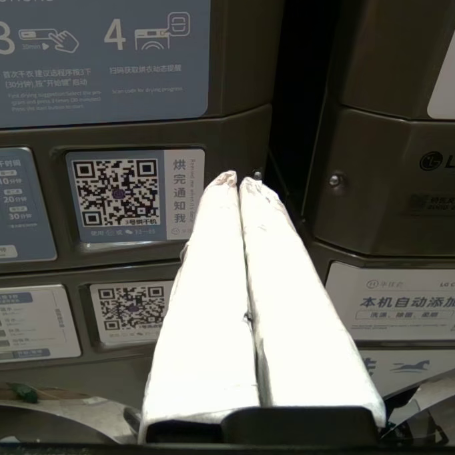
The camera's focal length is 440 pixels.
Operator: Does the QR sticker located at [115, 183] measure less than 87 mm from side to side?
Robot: yes
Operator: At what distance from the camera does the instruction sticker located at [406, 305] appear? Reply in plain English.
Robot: I'd say 431 mm.
